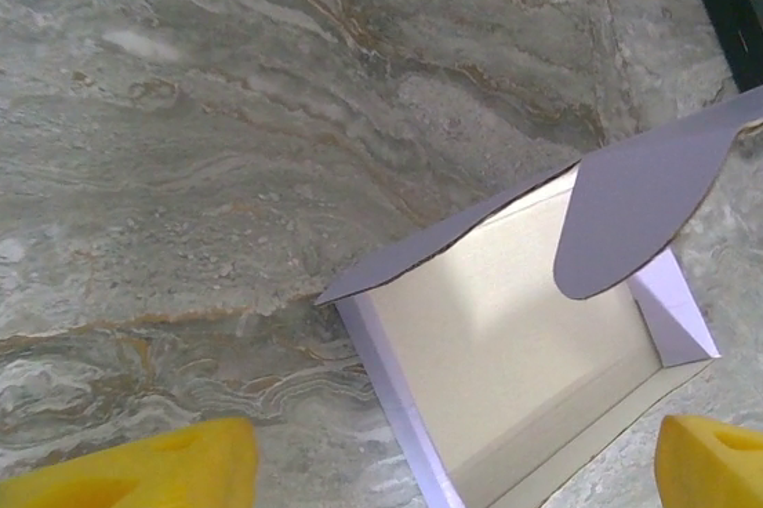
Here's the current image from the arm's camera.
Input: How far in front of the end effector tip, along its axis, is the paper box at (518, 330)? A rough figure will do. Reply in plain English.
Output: The paper box at (518, 330) is 20 centimeters ahead.
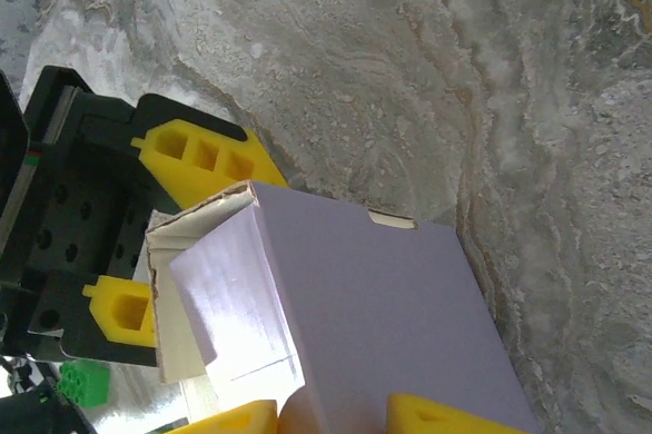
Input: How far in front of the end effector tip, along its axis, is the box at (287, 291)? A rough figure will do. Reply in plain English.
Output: The box at (287, 291) is 1 centimeter ahead.
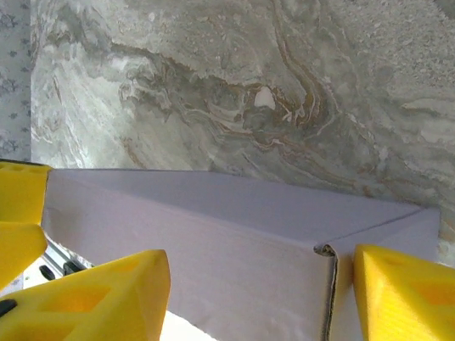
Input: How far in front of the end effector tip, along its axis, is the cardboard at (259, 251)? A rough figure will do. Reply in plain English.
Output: The cardboard at (259, 251) is 1 centimeter ahead.
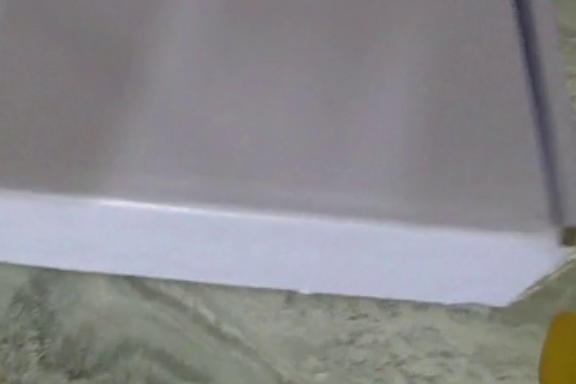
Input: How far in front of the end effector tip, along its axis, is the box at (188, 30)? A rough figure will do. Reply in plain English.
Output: The box at (188, 30) is 8 centimeters ahead.
